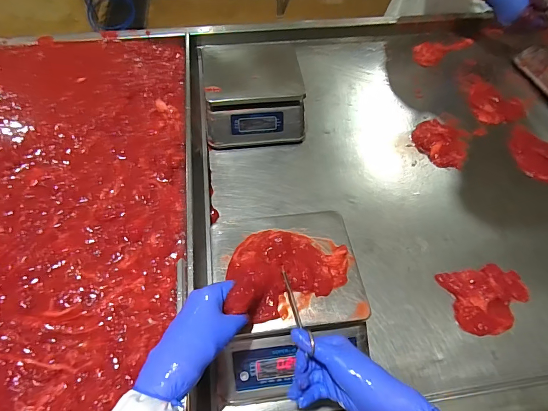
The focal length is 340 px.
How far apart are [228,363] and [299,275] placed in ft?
0.545

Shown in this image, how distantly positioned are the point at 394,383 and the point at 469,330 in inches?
12.40

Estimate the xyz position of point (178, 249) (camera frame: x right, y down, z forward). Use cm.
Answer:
(-18.4, 8.5, 63.6)

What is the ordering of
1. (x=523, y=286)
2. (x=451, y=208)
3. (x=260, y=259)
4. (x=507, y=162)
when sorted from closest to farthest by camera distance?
(x=260, y=259) < (x=523, y=286) < (x=451, y=208) < (x=507, y=162)

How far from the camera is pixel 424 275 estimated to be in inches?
25.71

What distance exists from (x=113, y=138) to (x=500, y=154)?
3.047ft

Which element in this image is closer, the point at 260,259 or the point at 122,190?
the point at 260,259

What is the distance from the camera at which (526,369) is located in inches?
22.82

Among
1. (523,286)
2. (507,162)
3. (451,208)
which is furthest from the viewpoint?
(507,162)

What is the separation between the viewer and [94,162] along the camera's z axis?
0.702 m

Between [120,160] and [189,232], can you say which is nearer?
[189,232]

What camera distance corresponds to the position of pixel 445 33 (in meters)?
1.094

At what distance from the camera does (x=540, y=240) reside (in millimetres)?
698

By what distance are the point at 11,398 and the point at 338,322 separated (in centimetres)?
50.2

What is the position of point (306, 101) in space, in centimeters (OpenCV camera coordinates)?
(8.6, -27.6, 89.9)

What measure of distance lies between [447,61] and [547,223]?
21.11 inches

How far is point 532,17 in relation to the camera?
2.958ft

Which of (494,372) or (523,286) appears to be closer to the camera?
(494,372)

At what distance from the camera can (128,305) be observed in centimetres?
58.1

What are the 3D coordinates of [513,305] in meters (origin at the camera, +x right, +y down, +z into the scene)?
(0.433, 0.182, 0.625)

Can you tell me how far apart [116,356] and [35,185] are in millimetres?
391

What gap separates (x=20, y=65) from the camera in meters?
0.870

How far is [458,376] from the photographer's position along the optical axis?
0.557m
